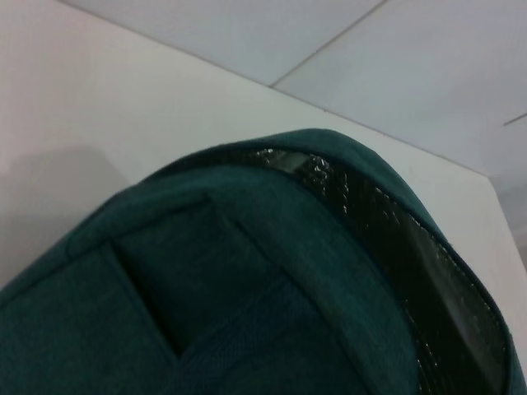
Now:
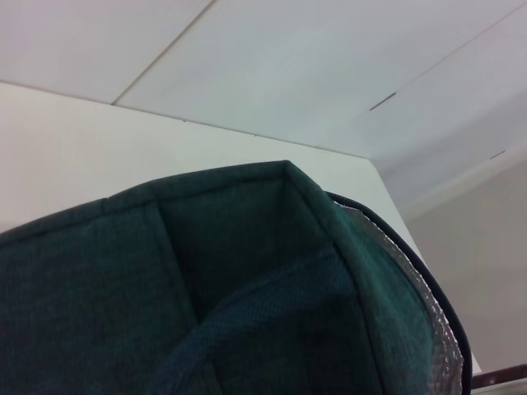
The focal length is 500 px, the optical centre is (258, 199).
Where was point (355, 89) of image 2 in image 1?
[495, 101]
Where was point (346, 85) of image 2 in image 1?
[487, 96]
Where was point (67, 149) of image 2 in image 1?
[232, 120]
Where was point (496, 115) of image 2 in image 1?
out of view
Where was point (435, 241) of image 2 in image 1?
out of view
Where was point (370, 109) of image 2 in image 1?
[504, 124]
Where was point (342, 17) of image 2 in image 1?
[504, 26]
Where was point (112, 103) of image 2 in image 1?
[270, 85]
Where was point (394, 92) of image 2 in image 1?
out of view
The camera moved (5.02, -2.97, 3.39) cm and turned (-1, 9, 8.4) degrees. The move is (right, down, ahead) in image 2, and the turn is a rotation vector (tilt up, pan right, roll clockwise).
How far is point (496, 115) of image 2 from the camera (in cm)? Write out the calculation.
In image 1: out of view, so can't triangulate
Depth ≈ 93.3 cm
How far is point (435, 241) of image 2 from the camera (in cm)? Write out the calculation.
In image 1: out of view, so can't triangulate
Depth ≈ 154.3 cm
